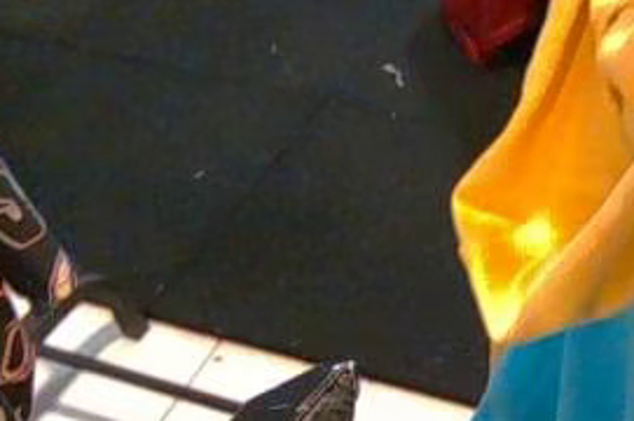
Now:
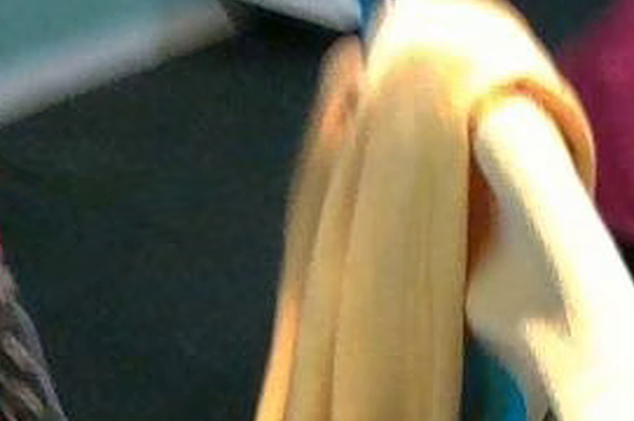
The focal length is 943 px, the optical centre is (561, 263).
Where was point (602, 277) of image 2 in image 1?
moved
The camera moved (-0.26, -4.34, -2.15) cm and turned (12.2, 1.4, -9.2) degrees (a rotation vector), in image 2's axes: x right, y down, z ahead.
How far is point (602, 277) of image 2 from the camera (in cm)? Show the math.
Same point in image 1: it moved, so can't triangulate
Estimated depth ≈ 9.3 cm
